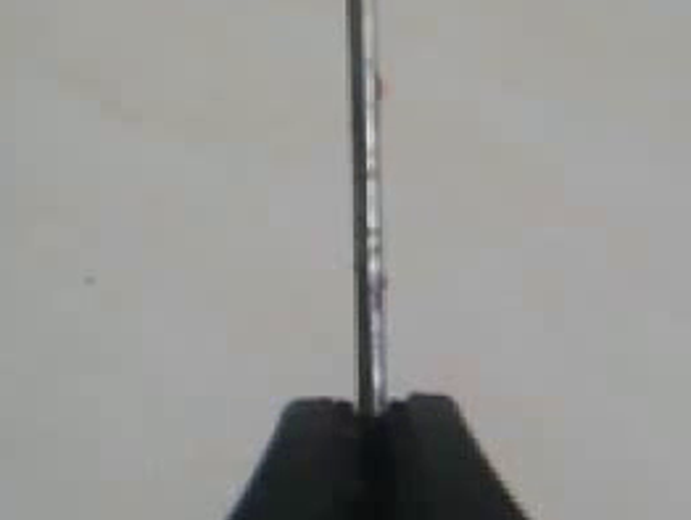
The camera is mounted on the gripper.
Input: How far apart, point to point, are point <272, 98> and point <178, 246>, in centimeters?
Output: Roughly 3.9 cm.
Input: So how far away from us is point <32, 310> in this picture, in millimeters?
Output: Somewhere near 268 mm.
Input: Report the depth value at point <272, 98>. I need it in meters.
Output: Roughly 0.284 m from the viewpoint.
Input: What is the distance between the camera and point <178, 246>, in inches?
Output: 10.7 in or so.
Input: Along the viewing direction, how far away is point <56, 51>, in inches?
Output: 11.3 in, roughly.
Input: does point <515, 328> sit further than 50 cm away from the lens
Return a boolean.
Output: False
